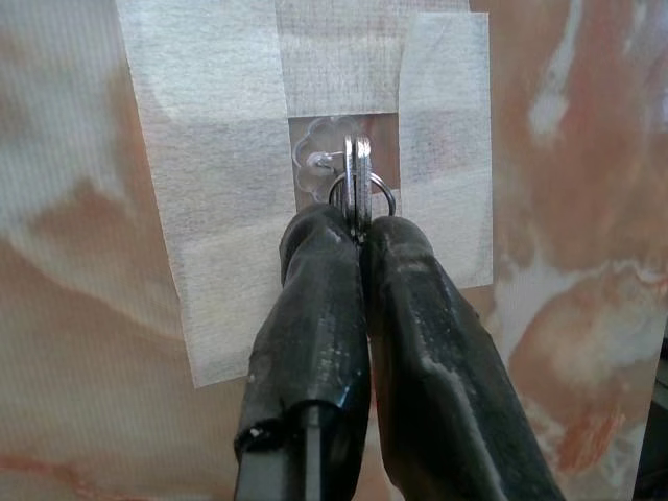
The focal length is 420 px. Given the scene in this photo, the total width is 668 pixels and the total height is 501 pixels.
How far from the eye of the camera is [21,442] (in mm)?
101

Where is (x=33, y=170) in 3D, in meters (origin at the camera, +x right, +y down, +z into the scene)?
(-0.063, -0.016, 0.090)

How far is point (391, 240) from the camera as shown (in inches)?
3.69

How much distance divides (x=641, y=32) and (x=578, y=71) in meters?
0.034

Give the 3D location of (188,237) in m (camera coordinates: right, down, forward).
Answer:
(-0.035, -0.002, 0.104)

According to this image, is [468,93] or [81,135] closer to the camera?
[81,135]

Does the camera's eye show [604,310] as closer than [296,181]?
No

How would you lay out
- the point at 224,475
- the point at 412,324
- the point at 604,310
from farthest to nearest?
the point at 604,310 → the point at 224,475 → the point at 412,324

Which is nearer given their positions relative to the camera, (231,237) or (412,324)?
(412,324)

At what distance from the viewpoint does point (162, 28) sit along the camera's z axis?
0.092 metres

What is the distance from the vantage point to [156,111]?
9.5 centimetres

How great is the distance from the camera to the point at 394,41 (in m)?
0.112

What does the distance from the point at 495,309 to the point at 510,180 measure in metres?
0.047

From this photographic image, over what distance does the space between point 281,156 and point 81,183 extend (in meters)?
0.046

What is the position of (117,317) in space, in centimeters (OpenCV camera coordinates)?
(-5.2, 1.8, 10.3)

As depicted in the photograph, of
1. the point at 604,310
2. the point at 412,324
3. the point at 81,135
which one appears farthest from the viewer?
the point at 604,310

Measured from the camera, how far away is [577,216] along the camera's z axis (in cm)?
15.6

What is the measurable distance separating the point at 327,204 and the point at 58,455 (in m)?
0.094

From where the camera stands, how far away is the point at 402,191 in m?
0.122

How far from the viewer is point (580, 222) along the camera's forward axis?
158mm

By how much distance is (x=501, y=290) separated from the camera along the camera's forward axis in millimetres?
148

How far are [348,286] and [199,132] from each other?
0.055 m
